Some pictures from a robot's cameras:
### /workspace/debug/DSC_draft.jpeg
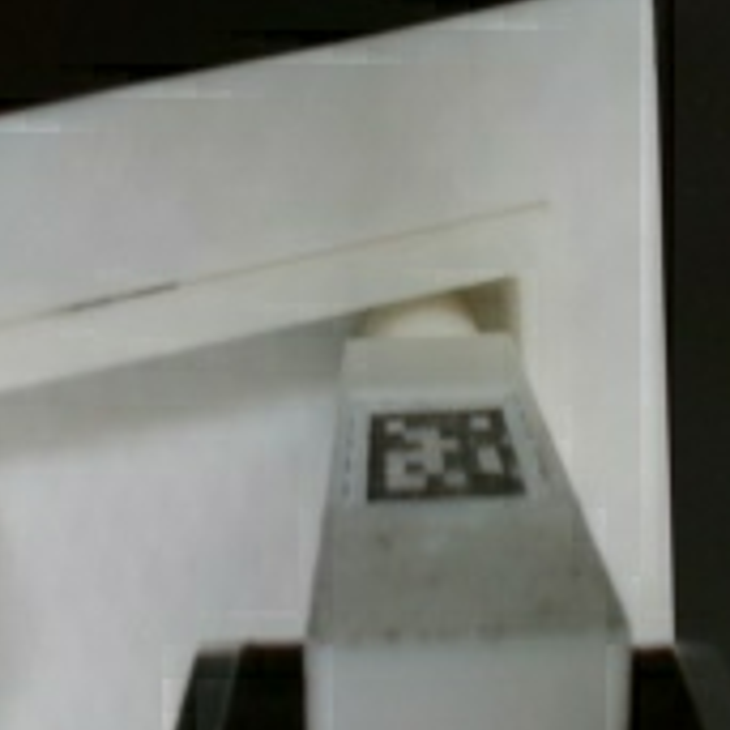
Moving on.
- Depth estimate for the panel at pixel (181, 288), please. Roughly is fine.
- Roughly 13 cm
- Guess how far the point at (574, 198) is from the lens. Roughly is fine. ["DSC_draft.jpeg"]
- Roughly 12 cm
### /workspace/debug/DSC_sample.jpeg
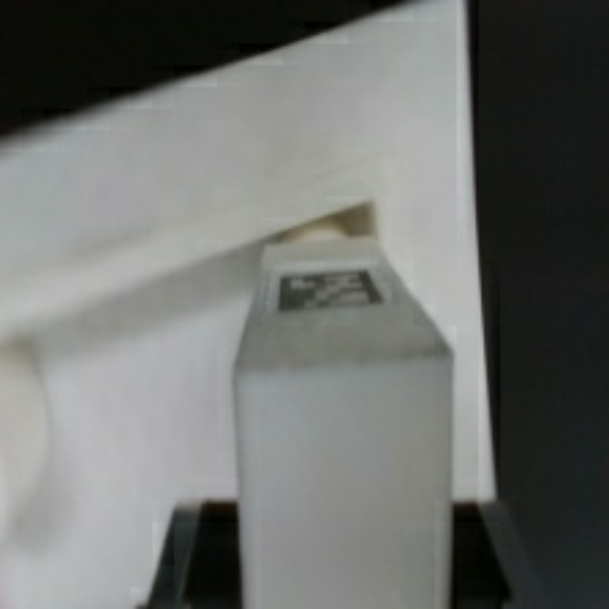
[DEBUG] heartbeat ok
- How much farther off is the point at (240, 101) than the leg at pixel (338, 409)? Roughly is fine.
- Roughly 6 cm
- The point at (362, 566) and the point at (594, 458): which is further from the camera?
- The point at (594, 458)
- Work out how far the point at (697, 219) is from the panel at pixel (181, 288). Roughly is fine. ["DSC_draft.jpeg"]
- Roughly 11 cm
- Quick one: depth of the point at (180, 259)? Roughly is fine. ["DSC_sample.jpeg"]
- Roughly 12 cm
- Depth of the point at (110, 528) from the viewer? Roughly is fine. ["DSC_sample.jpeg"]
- Roughly 16 cm
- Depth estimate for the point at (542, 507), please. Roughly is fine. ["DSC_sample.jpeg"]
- Roughly 16 cm
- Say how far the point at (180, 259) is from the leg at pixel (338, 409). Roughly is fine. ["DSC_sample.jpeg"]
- Roughly 7 cm
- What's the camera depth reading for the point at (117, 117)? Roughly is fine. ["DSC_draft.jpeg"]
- Roughly 12 cm
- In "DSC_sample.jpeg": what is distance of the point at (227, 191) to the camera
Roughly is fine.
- Roughly 12 cm
